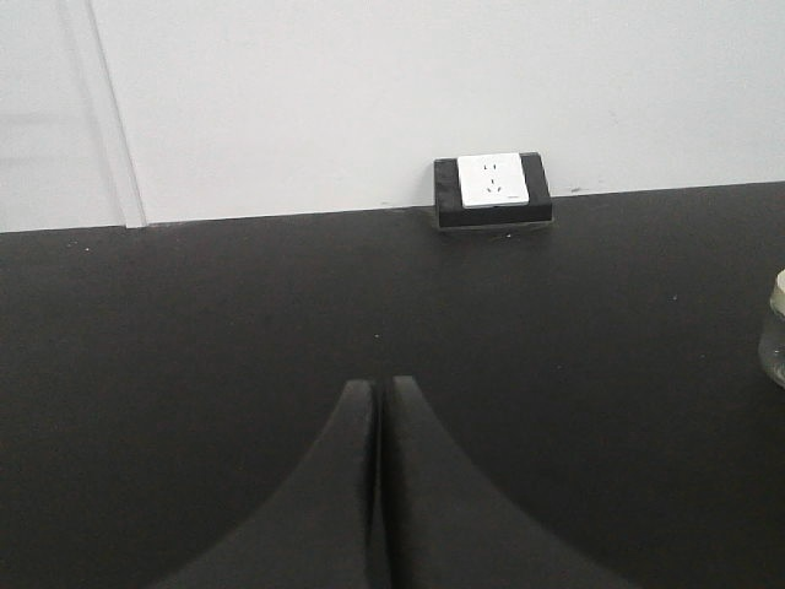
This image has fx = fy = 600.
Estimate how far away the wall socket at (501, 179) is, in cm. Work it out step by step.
Real size ~ 8.4 cm
Endpoints: (460, 182), (524, 178)
Apparent size = sqrt((524 - 460)**2 + (182 - 178)**2) = 64 px
Depth = focal length * real size / apparent size = 600 * 8.4 / 64 = 78.8 cm
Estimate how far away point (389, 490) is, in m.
0.10
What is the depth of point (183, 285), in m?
0.69
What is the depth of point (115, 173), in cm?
83.6
